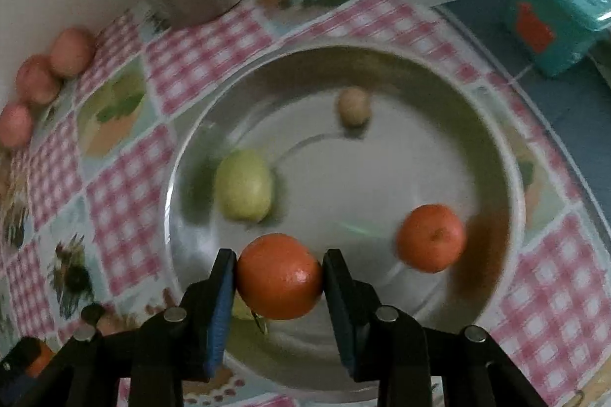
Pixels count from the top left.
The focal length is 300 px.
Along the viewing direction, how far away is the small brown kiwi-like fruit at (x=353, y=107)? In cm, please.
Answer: From the lens, the small brown kiwi-like fruit at (x=353, y=107) is about 19.2 centimetres away.
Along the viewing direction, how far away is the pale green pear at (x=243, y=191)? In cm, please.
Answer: From the lens, the pale green pear at (x=243, y=191) is about 18.4 centimetres away.
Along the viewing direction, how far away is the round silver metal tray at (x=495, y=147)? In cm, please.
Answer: From the lens, the round silver metal tray at (x=495, y=147) is about 14.5 centimetres away.
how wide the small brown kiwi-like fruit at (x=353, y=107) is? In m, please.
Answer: To fit around the small brown kiwi-like fruit at (x=353, y=107), the fingers should spread 0.023 metres.
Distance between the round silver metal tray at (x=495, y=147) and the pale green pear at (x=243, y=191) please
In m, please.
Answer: The distance of the round silver metal tray at (x=495, y=147) from the pale green pear at (x=243, y=191) is about 0.157 metres.
